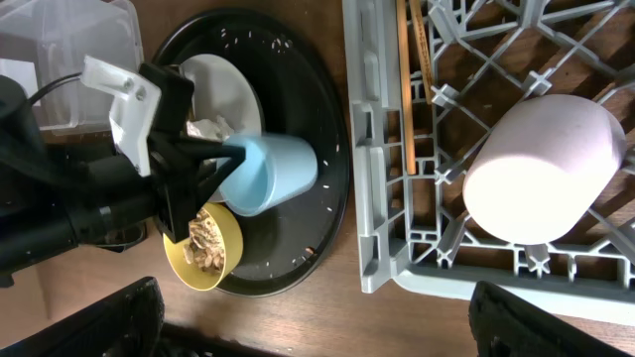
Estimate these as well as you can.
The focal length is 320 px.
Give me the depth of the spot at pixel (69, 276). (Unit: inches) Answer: 29.1 inches
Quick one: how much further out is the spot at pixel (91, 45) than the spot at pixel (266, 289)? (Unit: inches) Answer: 4.3 inches
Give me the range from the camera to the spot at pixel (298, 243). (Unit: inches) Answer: 15.4 inches
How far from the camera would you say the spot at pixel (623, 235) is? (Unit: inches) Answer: 8.5 inches
